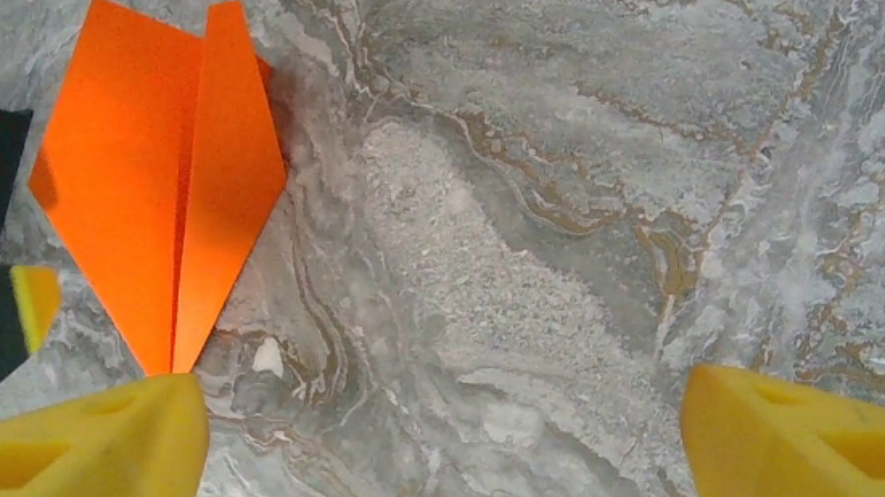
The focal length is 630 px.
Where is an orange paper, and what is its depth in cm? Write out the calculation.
Position in the image: (158, 179)
Endpoints: (45, 136), (267, 213)
Span in the image = √((267 - 45)² + (213 - 136)²) = 235 px
Actual span ≈ 11.1 cm
Distance = focal length · actual span / span in the image = 630 · 11.1 / 235 = 29.8 cm
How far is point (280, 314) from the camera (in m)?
0.313
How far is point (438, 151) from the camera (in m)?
0.287
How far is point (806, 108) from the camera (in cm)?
21.0
